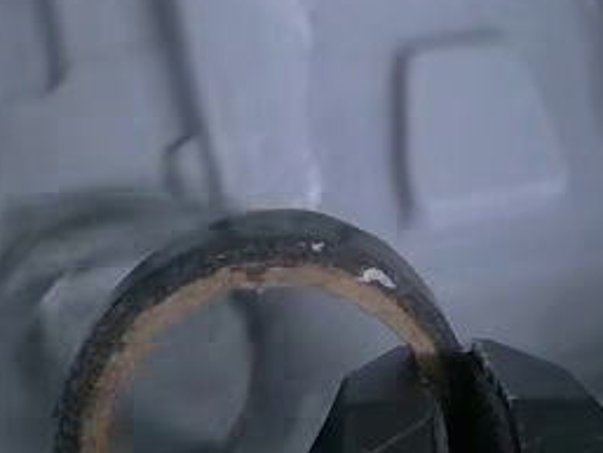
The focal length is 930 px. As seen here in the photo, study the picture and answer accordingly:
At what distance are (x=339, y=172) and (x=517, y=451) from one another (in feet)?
0.229

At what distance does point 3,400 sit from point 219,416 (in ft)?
0.088

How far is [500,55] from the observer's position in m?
0.147

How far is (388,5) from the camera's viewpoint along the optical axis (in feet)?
0.482

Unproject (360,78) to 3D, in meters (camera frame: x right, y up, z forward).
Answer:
(0.009, 0.022, 0.142)

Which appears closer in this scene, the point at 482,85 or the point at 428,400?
the point at 428,400

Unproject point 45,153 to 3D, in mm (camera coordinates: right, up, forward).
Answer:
(-35, 10, 129)

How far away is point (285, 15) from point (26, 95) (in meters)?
0.038

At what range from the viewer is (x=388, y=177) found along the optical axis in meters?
0.137

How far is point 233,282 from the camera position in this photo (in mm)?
86

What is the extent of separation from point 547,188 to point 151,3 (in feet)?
0.213

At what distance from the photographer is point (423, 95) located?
0.468ft

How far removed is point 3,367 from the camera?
0.117 m

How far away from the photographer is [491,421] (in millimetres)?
80

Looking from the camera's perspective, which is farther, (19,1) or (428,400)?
(19,1)

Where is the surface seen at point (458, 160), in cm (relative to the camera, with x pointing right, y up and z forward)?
(2.4, 1.0, 14.0)

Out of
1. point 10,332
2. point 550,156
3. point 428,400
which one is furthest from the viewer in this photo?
point 550,156

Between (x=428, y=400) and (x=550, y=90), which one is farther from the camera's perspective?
(x=550, y=90)

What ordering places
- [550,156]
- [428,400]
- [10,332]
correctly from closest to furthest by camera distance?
[428,400]
[10,332]
[550,156]

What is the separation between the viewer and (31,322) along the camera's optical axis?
120 mm

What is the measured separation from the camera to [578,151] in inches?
5.66

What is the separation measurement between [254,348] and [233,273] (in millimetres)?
42

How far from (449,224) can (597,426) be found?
6.5 centimetres
